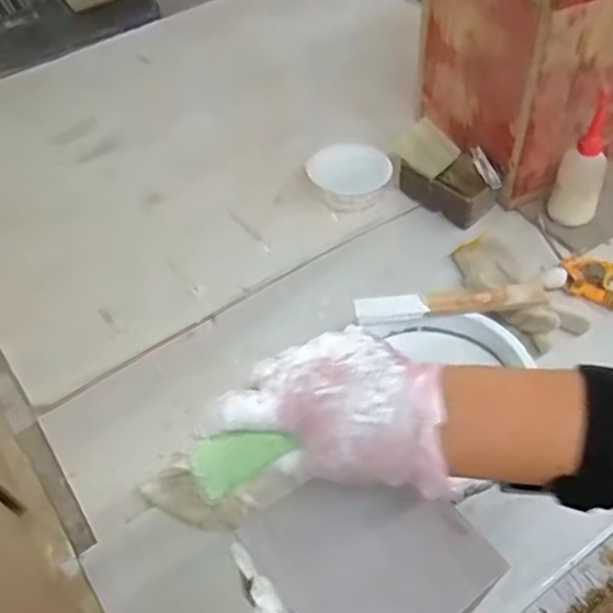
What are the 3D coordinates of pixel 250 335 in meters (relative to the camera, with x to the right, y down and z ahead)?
(-0.066, 0.036, 0.808)

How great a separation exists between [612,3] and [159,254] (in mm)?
620

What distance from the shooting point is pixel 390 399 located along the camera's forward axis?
13.03 inches

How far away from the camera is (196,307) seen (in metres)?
0.83

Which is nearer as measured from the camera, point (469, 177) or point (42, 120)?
point (469, 177)

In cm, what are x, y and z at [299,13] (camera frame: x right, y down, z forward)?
(-0.8, -57.2, 135.9)

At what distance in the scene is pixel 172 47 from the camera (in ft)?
4.11

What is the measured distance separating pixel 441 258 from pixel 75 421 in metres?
0.49

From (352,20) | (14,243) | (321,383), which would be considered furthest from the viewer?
(352,20)

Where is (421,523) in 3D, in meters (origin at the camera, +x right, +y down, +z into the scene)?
(0.066, 0.124, 0.362)

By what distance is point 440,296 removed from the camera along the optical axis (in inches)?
27.25

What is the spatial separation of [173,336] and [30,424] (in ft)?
0.61

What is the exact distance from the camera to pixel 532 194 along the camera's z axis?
0.89 m

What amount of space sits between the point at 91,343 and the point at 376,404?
1.886 feet

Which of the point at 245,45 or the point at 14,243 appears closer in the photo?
the point at 14,243

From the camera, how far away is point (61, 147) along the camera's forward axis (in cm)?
107.0

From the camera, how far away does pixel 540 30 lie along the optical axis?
738 millimetres

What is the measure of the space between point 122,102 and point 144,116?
2.37 inches

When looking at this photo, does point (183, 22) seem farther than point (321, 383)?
Yes

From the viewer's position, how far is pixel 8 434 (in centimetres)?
75.1

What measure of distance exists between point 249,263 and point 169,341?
0.15 m

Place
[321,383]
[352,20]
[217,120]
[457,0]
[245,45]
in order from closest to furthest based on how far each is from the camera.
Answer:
1. [321,383]
2. [457,0]
3. [217,120]
4. [245,45]
5. [352,20]

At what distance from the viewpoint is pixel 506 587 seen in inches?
22.44
